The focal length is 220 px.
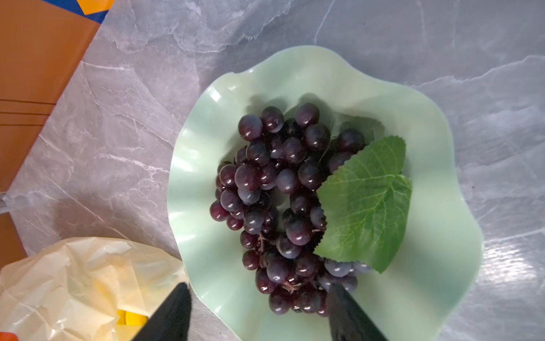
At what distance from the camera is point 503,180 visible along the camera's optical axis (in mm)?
158

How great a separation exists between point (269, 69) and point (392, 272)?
161 mm

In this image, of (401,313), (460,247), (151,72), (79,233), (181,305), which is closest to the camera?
(181,305)

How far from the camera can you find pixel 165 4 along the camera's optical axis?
0.246 m

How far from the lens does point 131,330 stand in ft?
0.904

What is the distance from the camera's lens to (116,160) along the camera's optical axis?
0.325 m

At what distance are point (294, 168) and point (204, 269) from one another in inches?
5.15

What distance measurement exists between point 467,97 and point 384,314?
0.153 metres

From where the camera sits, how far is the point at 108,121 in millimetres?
318

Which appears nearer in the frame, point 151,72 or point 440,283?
point 440,283

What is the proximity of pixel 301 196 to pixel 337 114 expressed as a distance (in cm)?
6.4

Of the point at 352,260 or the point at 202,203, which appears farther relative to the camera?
the point at 202,203

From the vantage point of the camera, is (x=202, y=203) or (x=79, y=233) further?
(x=79, y=233)

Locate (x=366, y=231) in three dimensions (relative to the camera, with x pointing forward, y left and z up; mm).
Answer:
(128, -54, -33)

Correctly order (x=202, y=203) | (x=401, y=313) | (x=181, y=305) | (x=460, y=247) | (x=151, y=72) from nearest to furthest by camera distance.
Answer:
(x=181, y=305) < (x=460, y=247) < (x=401, y=313) < (x=202, y=203) < (x=151, y=72)

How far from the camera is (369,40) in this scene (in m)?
0.175

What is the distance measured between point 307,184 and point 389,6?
139 millimetres

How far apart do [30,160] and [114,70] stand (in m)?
0.353

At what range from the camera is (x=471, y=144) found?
16.1 centimetres

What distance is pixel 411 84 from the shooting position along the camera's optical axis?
168 mm

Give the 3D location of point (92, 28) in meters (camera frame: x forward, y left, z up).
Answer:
(0.321, 0.278, 0.203)

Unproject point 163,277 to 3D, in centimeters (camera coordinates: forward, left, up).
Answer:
(27.7, 14.3, -13.1)

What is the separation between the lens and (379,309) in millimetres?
161
